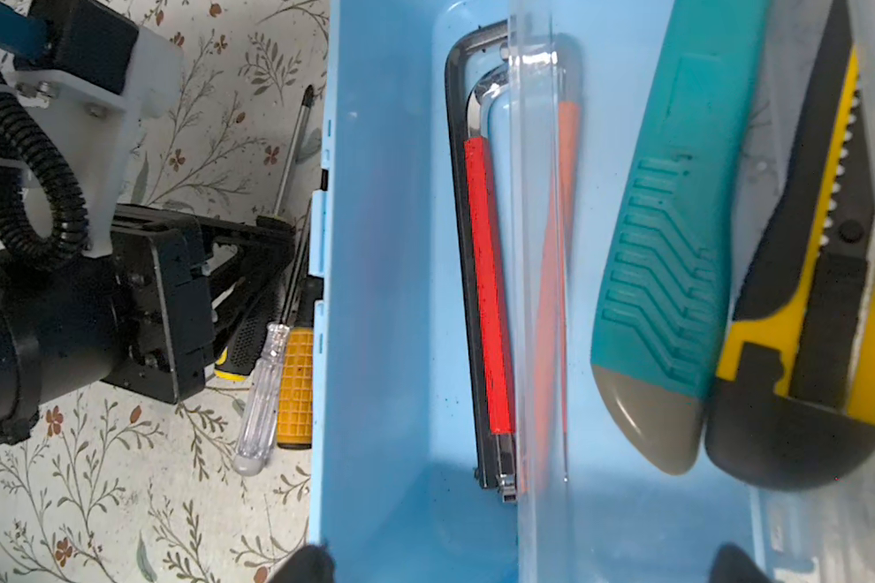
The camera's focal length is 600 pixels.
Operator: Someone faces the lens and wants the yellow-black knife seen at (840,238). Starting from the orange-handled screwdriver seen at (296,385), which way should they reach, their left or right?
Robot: Left.
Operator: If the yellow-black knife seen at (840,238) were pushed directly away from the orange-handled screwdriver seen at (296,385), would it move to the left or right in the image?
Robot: Right.
